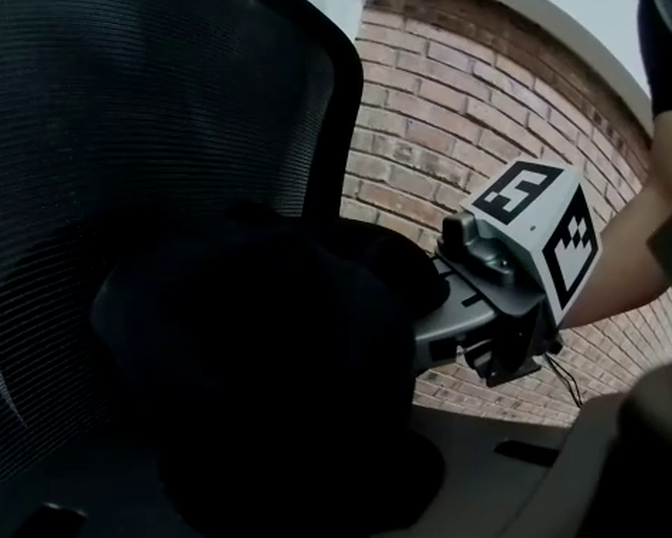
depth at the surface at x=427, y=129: 18.4 inches.
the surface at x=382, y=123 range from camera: 18.7 inches.
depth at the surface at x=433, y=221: 21.4 inches.
